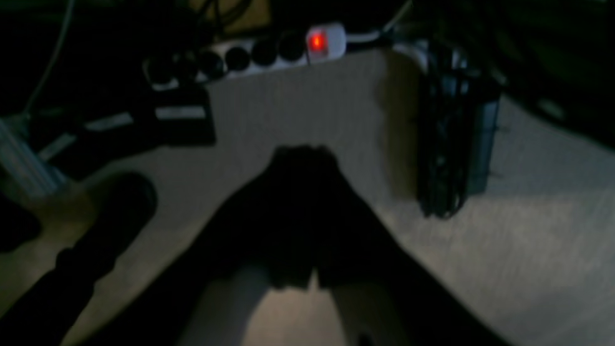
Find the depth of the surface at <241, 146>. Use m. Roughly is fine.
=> about 0.72m
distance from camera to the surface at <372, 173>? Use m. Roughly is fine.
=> about 0.74m
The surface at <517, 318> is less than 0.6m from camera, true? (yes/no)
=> no
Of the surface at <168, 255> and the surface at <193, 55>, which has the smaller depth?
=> the surface at <193, 55>
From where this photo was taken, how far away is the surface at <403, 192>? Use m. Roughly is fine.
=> about 0.76m
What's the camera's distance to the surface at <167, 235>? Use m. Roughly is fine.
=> about 0.86m
